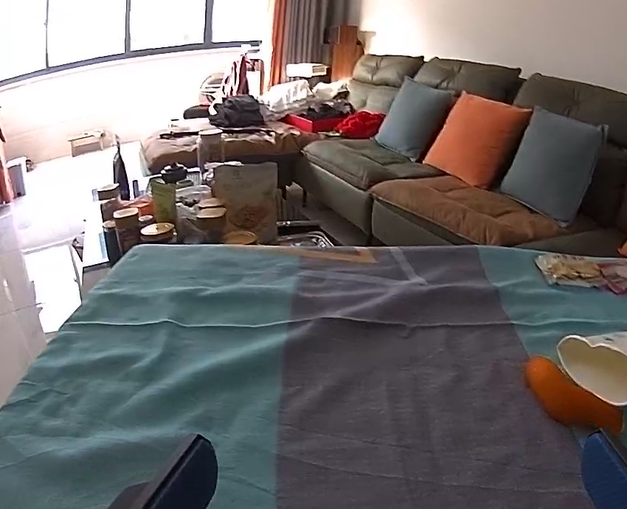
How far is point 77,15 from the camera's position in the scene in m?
3.897

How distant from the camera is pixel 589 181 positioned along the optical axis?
1348mm

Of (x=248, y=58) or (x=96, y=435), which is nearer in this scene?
(x=96, y=435)

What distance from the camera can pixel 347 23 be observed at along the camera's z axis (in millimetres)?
3596

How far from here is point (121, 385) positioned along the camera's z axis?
25.9cm

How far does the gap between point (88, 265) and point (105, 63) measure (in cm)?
403.0

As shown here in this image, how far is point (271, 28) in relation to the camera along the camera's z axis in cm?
344.1

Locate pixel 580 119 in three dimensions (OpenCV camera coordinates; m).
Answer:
(1.016, -0.566, 1.509)

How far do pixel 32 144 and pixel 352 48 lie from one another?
344.3 cm

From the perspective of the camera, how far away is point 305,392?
0.842ft

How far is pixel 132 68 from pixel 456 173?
3.983 meters

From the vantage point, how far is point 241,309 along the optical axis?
0.336 meters

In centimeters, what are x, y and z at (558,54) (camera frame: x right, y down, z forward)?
(111.3, -100.6, 179.3)

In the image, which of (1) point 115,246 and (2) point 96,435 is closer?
(2) point 96,435

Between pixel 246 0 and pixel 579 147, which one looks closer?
pixel 579 147

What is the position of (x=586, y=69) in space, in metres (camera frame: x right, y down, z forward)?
(1.176, -0.886, 1.662)

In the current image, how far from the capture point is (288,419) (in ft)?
0.778

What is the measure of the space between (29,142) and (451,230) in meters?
4.632

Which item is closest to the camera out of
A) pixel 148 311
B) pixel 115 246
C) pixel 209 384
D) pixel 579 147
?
pixel 209 384

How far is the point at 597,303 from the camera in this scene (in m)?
0.344

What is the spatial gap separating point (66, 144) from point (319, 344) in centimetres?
502.9

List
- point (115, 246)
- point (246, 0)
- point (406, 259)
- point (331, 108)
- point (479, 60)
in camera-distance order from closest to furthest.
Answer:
point (406, 259) < point (115, 246) < point (479, 60) < point (331, 108) < point (246, 0)

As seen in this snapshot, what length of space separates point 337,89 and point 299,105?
1.128 feet
